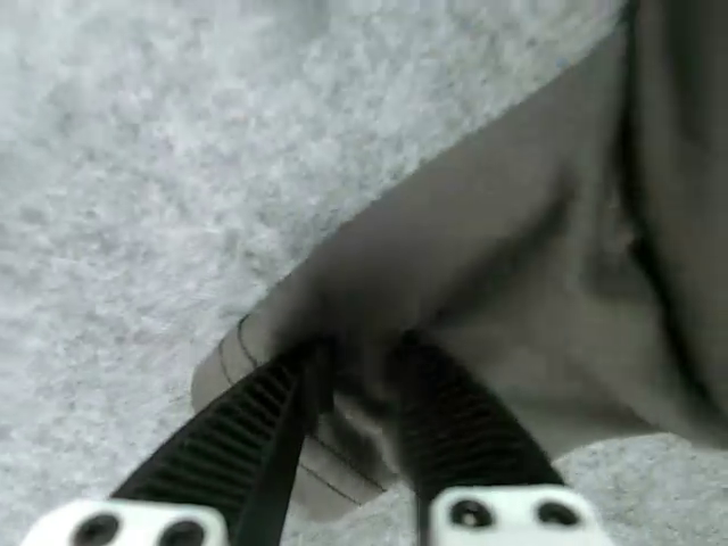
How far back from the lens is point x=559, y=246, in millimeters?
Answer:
100mm.
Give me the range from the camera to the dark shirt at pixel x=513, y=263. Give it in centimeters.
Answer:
10.3cm.
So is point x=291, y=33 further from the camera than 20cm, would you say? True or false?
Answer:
False.
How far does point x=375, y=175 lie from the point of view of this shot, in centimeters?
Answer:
9.7cm.
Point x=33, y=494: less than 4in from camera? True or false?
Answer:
False.
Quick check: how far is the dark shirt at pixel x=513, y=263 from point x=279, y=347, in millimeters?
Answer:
54mm.
